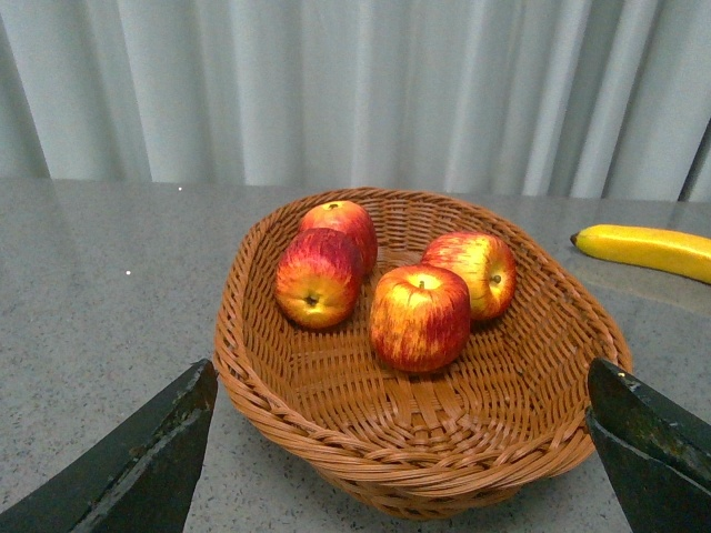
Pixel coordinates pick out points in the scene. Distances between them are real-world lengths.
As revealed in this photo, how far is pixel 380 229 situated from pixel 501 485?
0.316 metres

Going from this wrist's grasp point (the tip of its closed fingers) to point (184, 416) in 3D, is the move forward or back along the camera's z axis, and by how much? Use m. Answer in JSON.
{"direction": "back", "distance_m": 0.019}

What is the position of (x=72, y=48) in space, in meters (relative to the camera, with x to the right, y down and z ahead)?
(-0.383, -0.305, 0.596)

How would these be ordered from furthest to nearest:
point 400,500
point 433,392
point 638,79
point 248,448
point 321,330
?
point 638,79 > point 321,330 > point 433,392 > point 248,448 > point 400,500

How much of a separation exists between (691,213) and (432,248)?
1.660ft

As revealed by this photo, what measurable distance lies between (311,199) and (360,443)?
28.5 cm

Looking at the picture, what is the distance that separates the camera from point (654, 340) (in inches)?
14.30

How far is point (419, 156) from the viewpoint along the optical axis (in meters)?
0.676

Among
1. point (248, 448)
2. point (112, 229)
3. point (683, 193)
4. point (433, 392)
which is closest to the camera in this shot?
point (248, 448)

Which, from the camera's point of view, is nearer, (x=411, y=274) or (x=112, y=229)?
(x=411, y=274)

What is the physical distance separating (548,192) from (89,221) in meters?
0.643

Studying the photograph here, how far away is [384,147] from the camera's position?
650 millimetres

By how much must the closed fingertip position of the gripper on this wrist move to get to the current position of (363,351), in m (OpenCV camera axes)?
(-0.003, 0.035, 0.218)

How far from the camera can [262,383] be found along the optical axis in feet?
0.688

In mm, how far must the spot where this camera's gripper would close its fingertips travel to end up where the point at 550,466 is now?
114

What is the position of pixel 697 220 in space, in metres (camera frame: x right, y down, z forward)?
(0.466, -0.072, 0.599)

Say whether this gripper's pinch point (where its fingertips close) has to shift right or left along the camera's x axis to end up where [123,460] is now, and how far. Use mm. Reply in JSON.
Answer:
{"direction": "left", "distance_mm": 44}

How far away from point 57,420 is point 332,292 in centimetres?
19.0

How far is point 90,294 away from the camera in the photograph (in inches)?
15.53

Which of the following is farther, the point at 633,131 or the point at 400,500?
the point at 633,131

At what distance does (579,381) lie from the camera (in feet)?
0.823

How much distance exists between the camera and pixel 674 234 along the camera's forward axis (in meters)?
0.460

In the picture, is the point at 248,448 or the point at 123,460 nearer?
the point at 123,460

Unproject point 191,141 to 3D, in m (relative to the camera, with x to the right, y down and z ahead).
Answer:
(-0.244, -0.196, 0.658)

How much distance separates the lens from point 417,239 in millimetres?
452

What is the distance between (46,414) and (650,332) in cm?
45.6

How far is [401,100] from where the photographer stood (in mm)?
630
